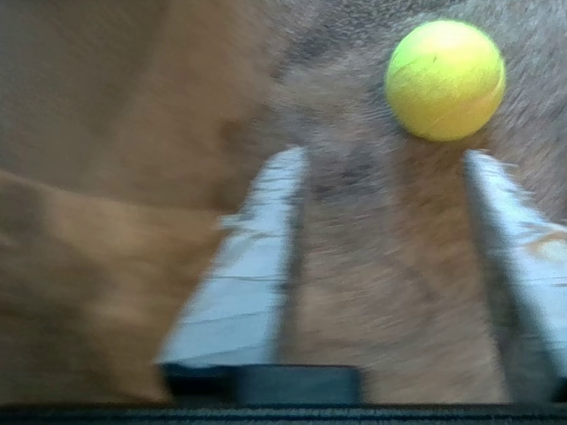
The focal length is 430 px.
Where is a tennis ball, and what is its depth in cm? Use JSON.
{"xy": [445, 74], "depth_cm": 22.4}
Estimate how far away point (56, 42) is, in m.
0.337
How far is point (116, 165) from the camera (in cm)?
35.1
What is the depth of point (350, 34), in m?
0.286
